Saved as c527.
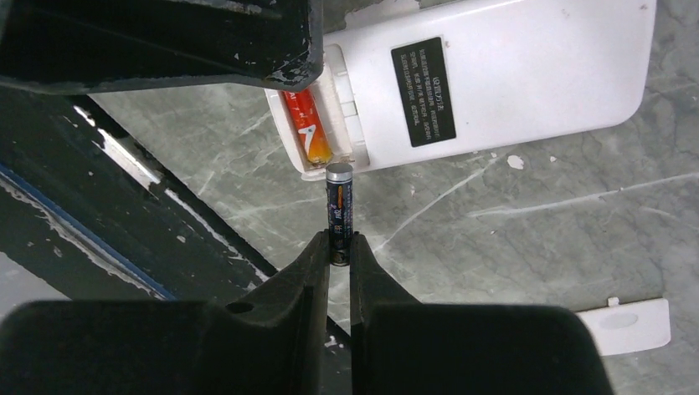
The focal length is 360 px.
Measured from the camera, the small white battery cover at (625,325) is 19 centimeters away.
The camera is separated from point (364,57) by 13 centimeters.
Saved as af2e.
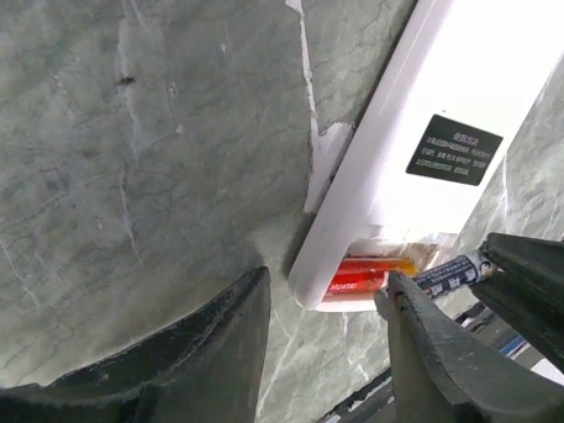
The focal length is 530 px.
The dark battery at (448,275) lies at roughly 16 centimeters from the camera.
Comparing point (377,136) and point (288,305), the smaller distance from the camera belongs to point (377,136).
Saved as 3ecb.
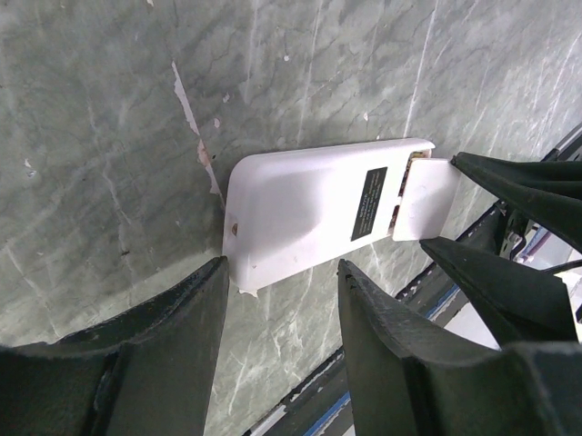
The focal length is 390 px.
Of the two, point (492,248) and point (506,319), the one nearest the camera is point (506,319).
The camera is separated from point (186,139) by 13 centimeters.
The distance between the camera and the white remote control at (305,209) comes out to 16 centimeters.
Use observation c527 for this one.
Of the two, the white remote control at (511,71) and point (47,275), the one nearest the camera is the white remote control at (511,71).
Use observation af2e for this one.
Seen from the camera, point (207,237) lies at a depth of 14 centimeters.
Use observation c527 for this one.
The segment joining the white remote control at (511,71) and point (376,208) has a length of 8 centimeters.
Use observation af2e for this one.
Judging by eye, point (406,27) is 13 centimeters from the camera.
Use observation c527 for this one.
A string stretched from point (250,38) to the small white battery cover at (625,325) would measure 23 centimeters.
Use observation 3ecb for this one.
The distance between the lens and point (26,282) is 12 centimeters.
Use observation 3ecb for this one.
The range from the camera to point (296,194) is 15 centimeters.
